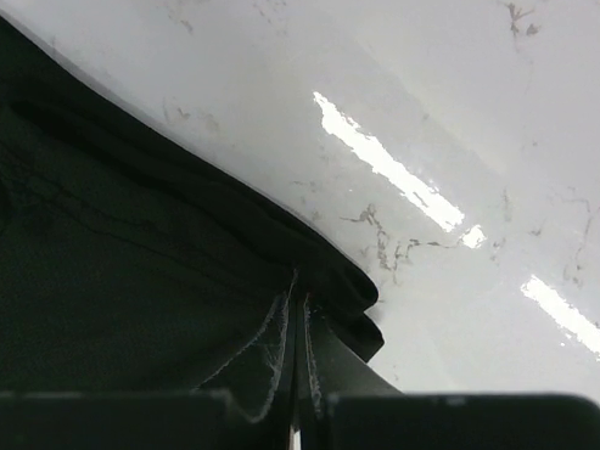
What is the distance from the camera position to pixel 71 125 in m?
0.134

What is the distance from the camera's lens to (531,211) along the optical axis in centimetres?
15.6

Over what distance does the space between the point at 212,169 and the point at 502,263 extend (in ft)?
0.333

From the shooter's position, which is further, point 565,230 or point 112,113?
point 565,230

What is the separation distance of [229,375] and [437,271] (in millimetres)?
97

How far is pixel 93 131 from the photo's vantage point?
13.5cm

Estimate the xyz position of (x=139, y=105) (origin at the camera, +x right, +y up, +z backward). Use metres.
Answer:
(-0.045, 0.034, -0.134)

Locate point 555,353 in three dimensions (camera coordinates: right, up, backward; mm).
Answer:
(97, -49, -177)

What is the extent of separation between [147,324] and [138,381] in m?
0.023

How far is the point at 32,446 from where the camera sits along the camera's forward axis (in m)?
0.031

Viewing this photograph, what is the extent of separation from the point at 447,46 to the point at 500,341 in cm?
10.5

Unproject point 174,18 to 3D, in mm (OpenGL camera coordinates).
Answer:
(-33, 55, -128)

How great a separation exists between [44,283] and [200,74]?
0.082m

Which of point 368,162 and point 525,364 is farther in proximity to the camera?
point 525,364

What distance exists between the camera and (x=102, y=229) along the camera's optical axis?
14.5cm

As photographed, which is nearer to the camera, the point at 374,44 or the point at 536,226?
the point at 374,44

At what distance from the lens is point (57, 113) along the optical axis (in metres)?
0.133

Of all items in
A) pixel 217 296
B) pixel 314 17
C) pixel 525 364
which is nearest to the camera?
pixel 314 17

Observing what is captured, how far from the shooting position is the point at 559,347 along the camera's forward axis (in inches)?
6.92

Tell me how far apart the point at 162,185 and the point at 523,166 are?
11.2 cm

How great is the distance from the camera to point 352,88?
13.8 centimetres

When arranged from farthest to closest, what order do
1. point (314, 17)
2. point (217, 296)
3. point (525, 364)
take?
point (525, 364), point (217, 296), point (314, 17)

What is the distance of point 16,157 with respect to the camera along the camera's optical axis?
136 mm
